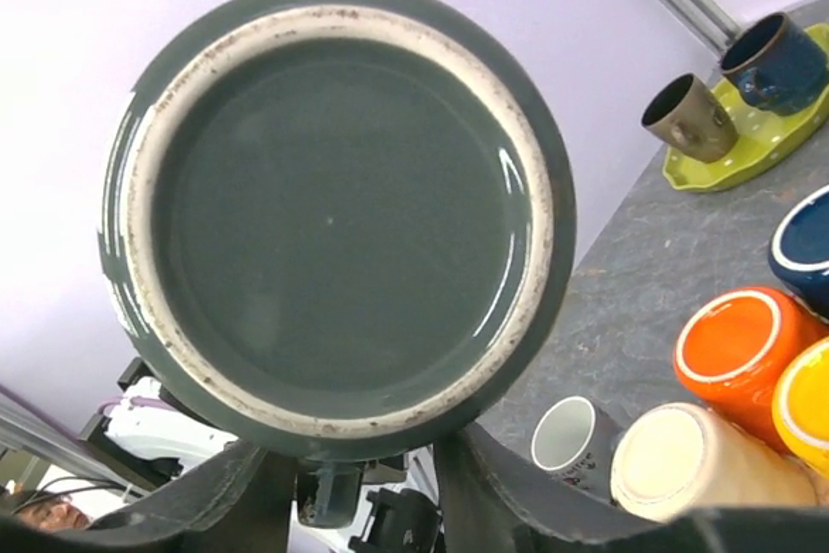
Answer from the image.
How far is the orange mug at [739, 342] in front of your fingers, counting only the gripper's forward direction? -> 5.5 inches.
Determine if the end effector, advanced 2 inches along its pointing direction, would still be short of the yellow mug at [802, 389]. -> Yes.
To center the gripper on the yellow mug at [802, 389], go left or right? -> Right.
